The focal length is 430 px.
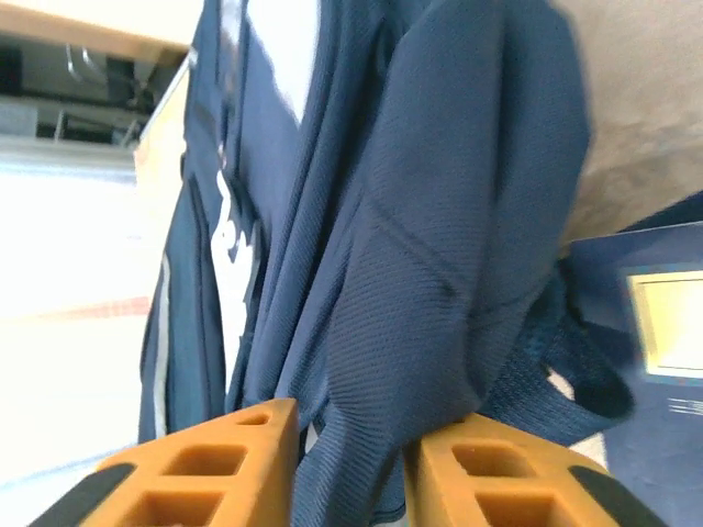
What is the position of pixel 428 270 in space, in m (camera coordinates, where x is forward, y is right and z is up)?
(0.073, 0.013, -0.001)

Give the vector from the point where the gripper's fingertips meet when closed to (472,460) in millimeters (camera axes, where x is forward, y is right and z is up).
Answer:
(-23, 19, 3)

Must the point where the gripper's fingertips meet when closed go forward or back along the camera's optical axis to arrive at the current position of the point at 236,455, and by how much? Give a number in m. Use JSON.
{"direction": "back", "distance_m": 0.025}

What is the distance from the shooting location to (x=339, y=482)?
7.8cm

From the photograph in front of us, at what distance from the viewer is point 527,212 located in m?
0.081

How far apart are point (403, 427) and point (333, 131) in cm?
8.7

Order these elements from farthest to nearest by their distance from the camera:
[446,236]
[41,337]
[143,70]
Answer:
1. [143,70]
2. [41,337]
3. [446,236]

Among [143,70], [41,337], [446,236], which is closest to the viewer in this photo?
[446,236]

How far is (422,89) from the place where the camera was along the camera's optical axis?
0.079 m

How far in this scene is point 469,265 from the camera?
0.074 meters

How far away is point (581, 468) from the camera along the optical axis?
61 mm

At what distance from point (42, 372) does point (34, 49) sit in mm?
2610

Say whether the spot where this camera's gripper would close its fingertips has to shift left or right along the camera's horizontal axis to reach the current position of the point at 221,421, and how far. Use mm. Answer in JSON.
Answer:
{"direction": "left", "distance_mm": 25}

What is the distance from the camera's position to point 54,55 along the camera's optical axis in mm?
2456

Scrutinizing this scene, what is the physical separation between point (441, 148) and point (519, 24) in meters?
0.033

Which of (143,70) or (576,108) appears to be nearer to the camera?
(576,108)

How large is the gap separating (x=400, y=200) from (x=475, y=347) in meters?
0.030

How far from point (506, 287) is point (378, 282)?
2.5 centimetres

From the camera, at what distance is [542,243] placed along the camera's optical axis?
8.2cm

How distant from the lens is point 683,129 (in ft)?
0.440

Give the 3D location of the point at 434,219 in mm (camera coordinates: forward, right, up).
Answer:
(75, 14, 8)

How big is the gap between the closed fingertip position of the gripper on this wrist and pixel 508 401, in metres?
0.041

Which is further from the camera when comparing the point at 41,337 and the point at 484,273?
the point at 41,337

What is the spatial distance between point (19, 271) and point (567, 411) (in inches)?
29.74

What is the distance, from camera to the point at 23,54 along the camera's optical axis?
2.409 m

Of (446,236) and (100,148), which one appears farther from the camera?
(100,148)

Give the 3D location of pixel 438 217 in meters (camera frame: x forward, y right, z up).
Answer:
(0.075, 0.015, 0.008)
